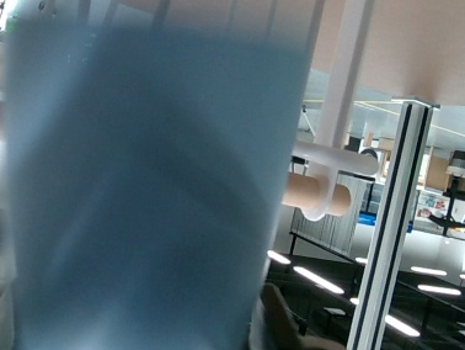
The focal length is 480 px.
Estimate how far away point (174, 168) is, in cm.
11.4
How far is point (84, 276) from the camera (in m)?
0.117
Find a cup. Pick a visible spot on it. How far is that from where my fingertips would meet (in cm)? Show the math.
Where the fingertips would meet: pixel (133, 298), depth ~ 16.4 cm
Cup: pixel (147, 210), depth ~ 11.5 cm
Ahead = object depth - fingertip depth = 11.5 - 16.4 = -4.9 cm
Right of the fingertips ~ 0.6 cm
Down from the fingertips ~ -4.0 cm
Distance = sqrt(ahead**2 + right**2 + down**2) = sqrt((-4.9)**2 + 0.6**2 + (-4.0)**2) = 6.4 cm
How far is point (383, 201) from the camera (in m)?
0.823
